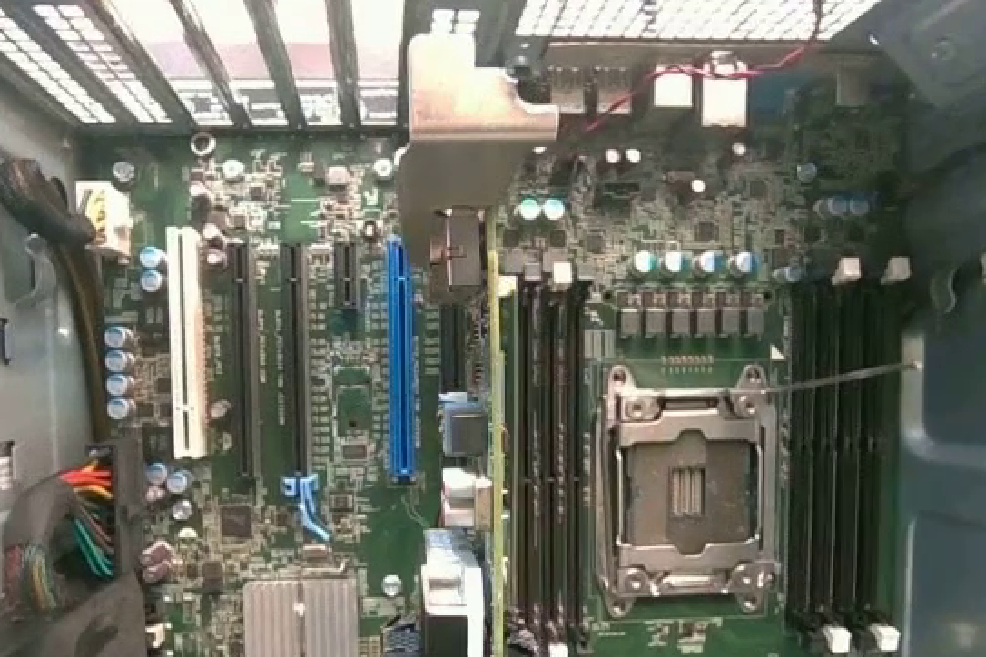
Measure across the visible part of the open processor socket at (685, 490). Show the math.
Real span ≈ 8.4 cm
Edges: (684, 390), (687, 597)
Apparent span = √((687 - 684)² + (597 - 390)²) = 207 px
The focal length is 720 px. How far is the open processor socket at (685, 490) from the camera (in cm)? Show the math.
Distance from the camera = focal length × real span / apparent span = 720 × 8.4 / 207 = 29.2 cm
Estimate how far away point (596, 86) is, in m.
0.267
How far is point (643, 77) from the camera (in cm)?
26.3
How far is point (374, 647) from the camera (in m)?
0.288
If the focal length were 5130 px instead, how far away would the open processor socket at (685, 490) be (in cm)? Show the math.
Distance from the camera = focal length × real span / apparent span = 5130 × 8.4 / 207 = 208.2 cm
